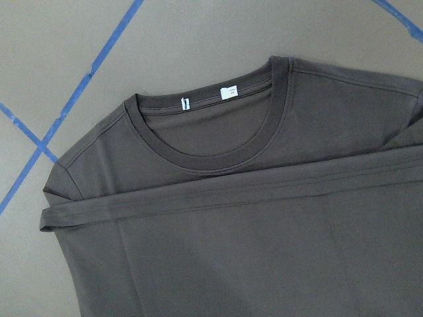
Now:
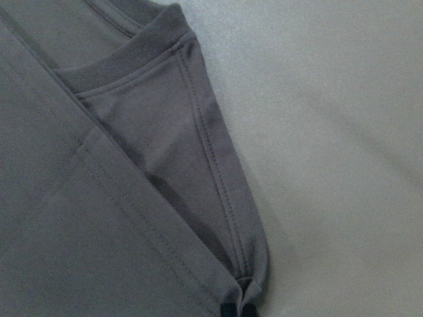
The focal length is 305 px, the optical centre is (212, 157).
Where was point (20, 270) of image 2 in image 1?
[184, 246]
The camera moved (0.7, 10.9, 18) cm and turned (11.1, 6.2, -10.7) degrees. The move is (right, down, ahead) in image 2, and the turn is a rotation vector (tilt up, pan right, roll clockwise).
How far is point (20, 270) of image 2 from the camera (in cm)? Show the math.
Match in image 1: (184, 246)
Lens distortion: small
With the camera's turn undone = (184, 246) rotated by (-11.1, -6.2, 10.7) degrees = (123, 306)
Disparity in x = 123 - 20 = 103 px
Pixels from centre = 123 - 212 = -89 px
Depth = (focal length * move right - pixels from centre * move ahead) / disparity = (305 * 0.7 - (-89) * 18) / 103 = (213.5 - (-1602)) / 103 = 1815.5 / 103 = 17.6 cm
